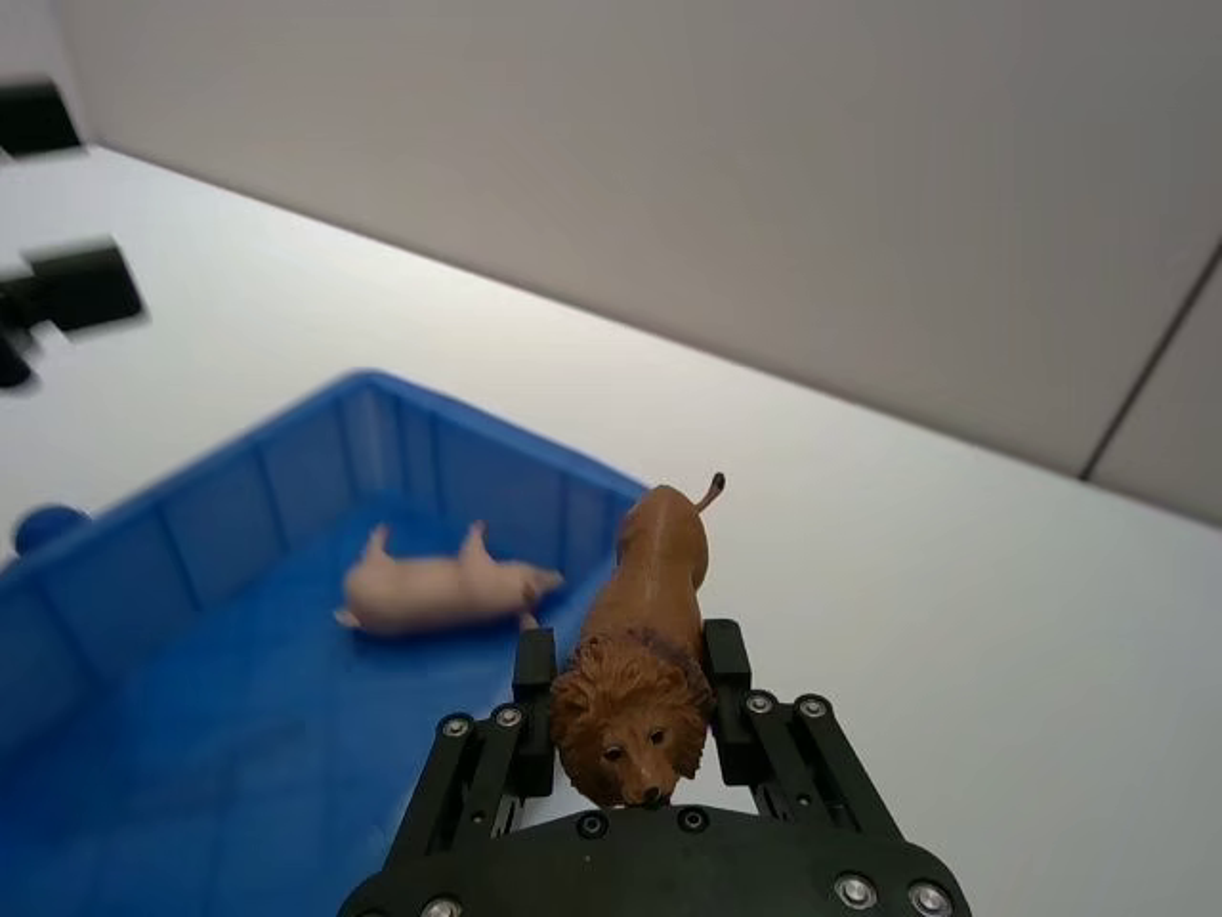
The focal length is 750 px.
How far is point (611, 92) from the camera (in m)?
0.493
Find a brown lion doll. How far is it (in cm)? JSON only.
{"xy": [638, 631], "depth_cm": 15.4}
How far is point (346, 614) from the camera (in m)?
0.326
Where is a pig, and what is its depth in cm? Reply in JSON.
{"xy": [445, 591], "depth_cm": 32.4}
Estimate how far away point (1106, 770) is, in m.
0.306
